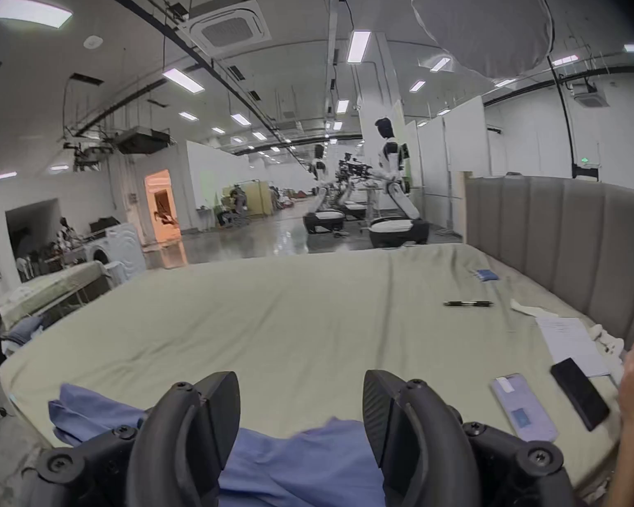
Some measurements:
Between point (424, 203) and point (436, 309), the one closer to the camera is point (436, 309).
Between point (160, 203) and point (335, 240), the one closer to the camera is point (335, 240).
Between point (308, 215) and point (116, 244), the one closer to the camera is point (116, 244).
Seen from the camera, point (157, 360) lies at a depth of 0.42 meters.
